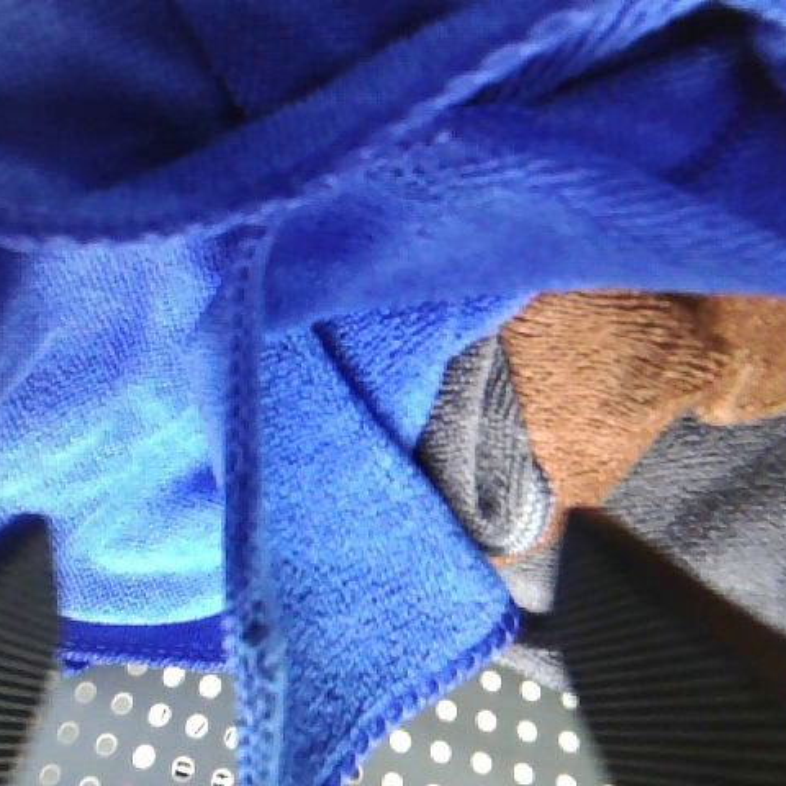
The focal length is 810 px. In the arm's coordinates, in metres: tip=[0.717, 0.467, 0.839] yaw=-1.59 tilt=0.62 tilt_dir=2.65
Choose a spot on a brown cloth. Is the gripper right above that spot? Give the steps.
Brown cloth: at (667, 369)
Where the gripper would land: (302, 569)
Error right in the image ≈ 0.047 m
Error up in the image ≈ 0.013 m
Image right, in the arm's axes = (cos(yaw), sin(yaw)) = (cos(-1.59), sin(-1.59)) = (-0.019, -1.000)
Image up, in the arm's axes = (-sin(yaw), cos(yaw)) = (1.000, -0.019)
Move = error right · image right + error up · image up = 0.047 · (-0.019, -1.000) + 0.013 · (1.000, -0.019) = (0.012, -0.047) m
Goal = tip + move = (0.717, 0.467) + (0.012, -0.047) = (0.729, 0.420) m
Distance to move = √(0.012² + (-0.047)²) = 0.049 m
Lined up (within 0.02 m)? 0.049 ≥ 0.02, so no
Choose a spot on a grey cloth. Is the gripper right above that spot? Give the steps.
Grey cloth: at (487, 441)
Where the gripper would land: (302, 569)
Error right in the image ≈ 0.023 m
Error up in the image ≈ -0.014 m, ignoring height (the point only appears above the landing spot because of the viewpoint)
Image right, in the arm's axes = (cos(yaw), sin(yaw)) = (cos(-1.59), sin(-1.59)) = (-0.019, -1.000)
Image up, in the arm's axes = (-sin(yaw), cos(yaw)) = (1.000, -0.019)
Move = error right · image right + error up · image up = 0.023 · (-0.019, -1.000) + (-0.014) · (1.000, -0.019) = (-0.014, -0.023) m
Goal = tip + move = (0.717, 0.467) + (-0.014, -0.023) = (0.703, 0.444) m
Distance to move = √((-0.014)² + (-0.023)²) = 0.027 m
Lined up (within 0.02 m)? 0.027 ≥ 0.02, so no
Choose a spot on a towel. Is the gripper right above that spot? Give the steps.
Towel: at (110, 411)
Where the gripper would land: (302, 569)
Error right in the image ≈ -0.048 m
Error up in the image ≈ -0.017 m, ignoring height (the point only appears above the landing spot because of the viewpoint)
Image right, in the arm's axes = (cos(yaw), sin(yaw)) = (cos(-1.59), sin(-1.59)) = (-0.019, -1.000)
Image up, in the arm's axes = (-sin(yaw), cos(yaw)) = (1.000, -0.019)
Move = error right · image right + error up · image up = -0.048 · (-0.019, -1.000) + (-0.017) · (1.000, -0.019) = (-0.016, 0.048) m
Goal = tip + move = (0.717, 0.467) + (-0.016, 0.048) = (0.701, 0.515) m
Distance to move = √((-0.016)² + 0.048²) = 0.051 m
Lined up (within 0.02 m)? 0.051 ≥ 0.02, so no
